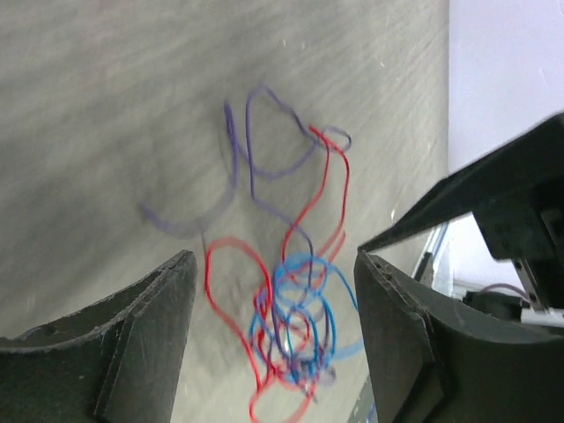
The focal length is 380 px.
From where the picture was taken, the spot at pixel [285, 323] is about 26.6 cm away.
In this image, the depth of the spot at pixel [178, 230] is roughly 17.8 cm.
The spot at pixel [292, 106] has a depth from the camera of 24.2 cm.
